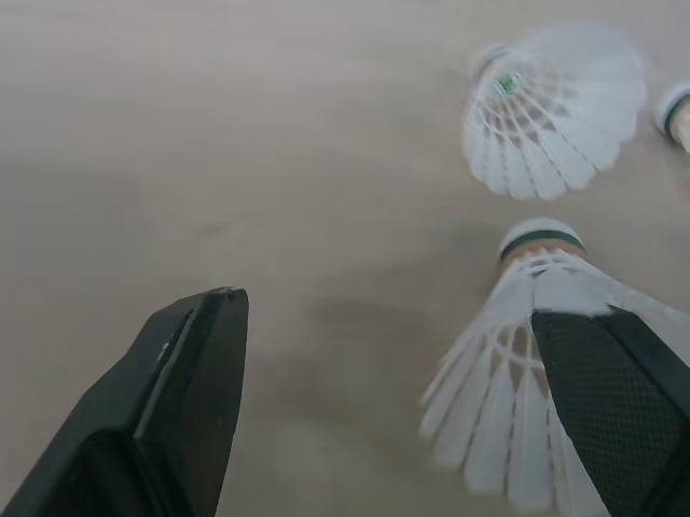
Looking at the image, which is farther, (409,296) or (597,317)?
(409,296)

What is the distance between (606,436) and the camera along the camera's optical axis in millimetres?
71

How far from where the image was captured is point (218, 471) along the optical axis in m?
0.07

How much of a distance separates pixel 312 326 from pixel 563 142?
0.438ft

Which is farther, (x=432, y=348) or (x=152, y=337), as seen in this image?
(x=432, y=348)

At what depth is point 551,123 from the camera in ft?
0.59

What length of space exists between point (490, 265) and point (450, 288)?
2.2 centimetres

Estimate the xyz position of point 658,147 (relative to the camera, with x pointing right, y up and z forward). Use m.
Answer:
(0.160, 0.058, 0.213)

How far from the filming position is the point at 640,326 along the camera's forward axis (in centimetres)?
7.3

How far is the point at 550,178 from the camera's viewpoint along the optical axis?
17.7 centimetres

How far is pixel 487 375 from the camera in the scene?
0.421ft

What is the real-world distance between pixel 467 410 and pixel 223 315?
7.7cm

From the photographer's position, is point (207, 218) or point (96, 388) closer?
point (96, 388)

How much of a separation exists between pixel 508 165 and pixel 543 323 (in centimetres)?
10.2

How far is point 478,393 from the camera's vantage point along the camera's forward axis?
124mm

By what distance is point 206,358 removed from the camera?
0.07 metres

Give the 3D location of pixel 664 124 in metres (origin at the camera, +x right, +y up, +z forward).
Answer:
(0.162, 0.069, 0.212)

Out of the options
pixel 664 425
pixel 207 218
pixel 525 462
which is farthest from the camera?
pixel 207 218

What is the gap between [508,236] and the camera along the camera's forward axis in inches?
6.44

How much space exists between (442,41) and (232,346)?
24.5 cm

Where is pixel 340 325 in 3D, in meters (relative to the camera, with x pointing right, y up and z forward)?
(-0.002, -0.020, 0.129)

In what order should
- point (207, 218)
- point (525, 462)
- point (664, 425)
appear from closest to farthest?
point (664, 425) → point (525, 462) → point (207, 218)
